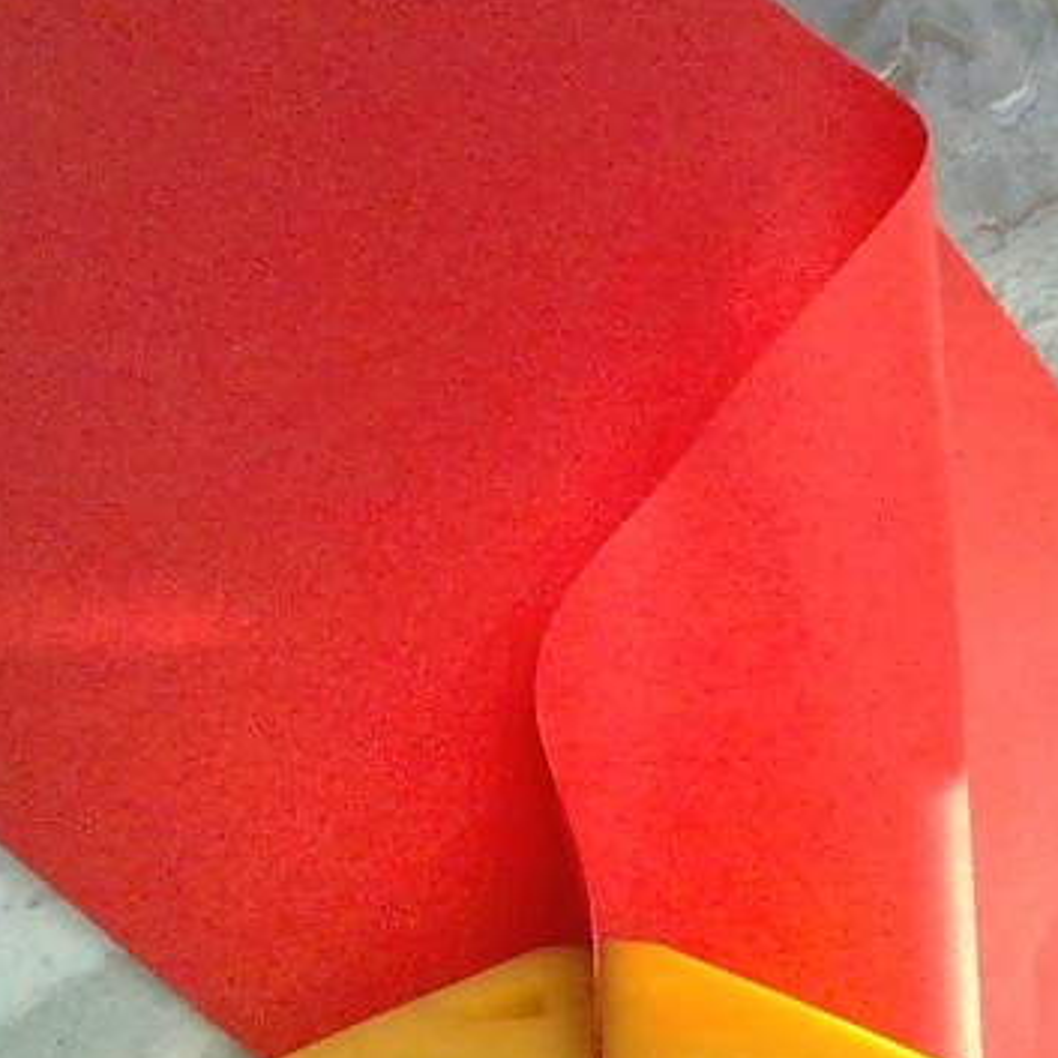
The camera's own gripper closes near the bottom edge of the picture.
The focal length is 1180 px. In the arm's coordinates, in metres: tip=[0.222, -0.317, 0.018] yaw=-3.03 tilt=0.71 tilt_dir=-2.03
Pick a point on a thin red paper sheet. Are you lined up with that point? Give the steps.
Thin red paper sheet: at (172, 286)
Spot straight below the gripper: (583, 1009)
Offset right in the picture ≈ -0.034 m
Offset up in the picture ≈ 0.055 m
Picture right, in the arm's axes = (cos(yaw), sin(yaw)) = (cos(-3.03), sin(-3.03)) = (-0.994, -0.111)
Picture up, in the arm's axes = (-sin(yaw), cos(yaw)) = (0.111, -0.994)
Move = offset right × picture right + offset up × picture up = -0.034 × (-0.994, -0.111) + 0.055 × (0.111, -0.994) = (0.040, -0.051) m
Target = tip + move = (0.222, -0.317) + (0.040, -0.051) = (0.262, -0.368) m
Length of the move = √(0.040² + (-0.051)²) = 0.065 m
Lined up (within 0.02 m)? 0.065 ≥ 0.02, so no
